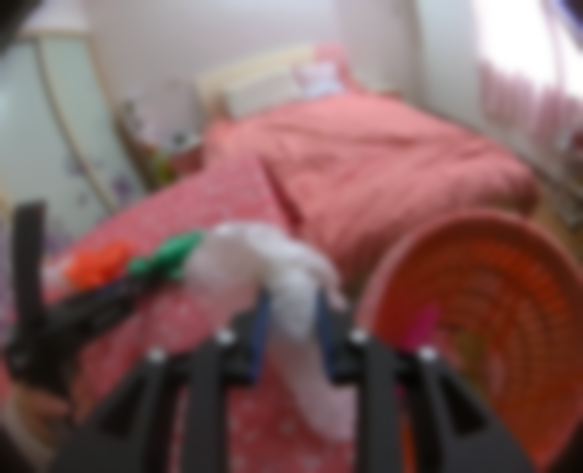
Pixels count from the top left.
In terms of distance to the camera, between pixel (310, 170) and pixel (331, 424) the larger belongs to pixel (310, 170).
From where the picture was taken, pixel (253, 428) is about 101 mm away.
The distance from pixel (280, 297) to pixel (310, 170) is 782 mm.
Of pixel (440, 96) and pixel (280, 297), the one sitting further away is pixel (440, 96).
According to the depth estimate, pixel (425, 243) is 191 mm from the camera.
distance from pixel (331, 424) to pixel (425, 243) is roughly 174 mm
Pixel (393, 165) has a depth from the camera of 711 mm.
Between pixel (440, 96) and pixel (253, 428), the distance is 3177 mm.
